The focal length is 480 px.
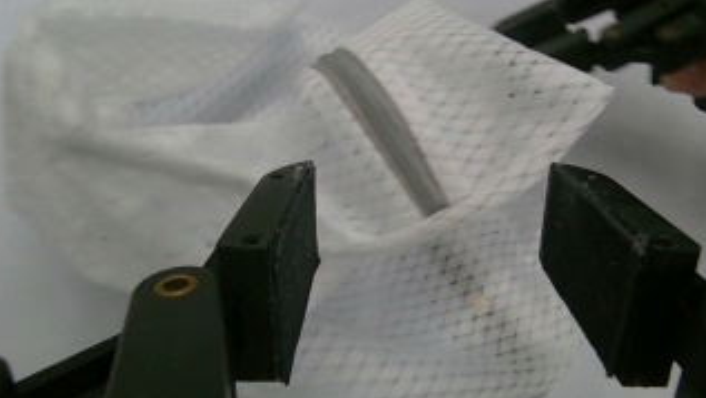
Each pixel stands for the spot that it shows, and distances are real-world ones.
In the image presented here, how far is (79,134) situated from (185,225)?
0.180ft

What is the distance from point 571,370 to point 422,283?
3.27 inches

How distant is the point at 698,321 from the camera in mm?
67

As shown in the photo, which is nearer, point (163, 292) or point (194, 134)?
point (163, 292)

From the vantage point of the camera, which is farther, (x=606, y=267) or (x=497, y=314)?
(x=497, y=314)

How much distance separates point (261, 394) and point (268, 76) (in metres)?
0.156

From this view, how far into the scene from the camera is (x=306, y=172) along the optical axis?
0.327 feet

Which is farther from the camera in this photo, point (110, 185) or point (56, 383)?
point (110, 185)

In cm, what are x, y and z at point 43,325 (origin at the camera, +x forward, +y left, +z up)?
(17.5, 10.8, -4.5)

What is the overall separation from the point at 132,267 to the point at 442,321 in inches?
5.06

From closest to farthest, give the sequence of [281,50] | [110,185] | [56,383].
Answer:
[56,383]
[110,185]
[281,50]

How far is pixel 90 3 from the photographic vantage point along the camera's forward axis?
0.233 metres

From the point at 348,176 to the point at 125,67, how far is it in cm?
11.6

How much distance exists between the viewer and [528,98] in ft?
0.591

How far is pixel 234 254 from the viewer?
74 millimetres

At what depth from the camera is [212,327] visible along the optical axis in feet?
0.208

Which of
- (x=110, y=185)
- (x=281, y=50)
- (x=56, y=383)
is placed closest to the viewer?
(x=56, y=383)

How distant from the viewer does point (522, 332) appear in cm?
21.4

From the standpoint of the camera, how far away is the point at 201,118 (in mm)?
230

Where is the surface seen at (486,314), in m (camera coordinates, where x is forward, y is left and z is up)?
(0.217, -0.061, -0.053)

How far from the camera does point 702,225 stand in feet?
0.971

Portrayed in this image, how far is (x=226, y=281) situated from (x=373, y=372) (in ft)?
0.401

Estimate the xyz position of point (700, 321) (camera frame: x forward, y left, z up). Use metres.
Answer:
(0.067, -0.050, -0.018)
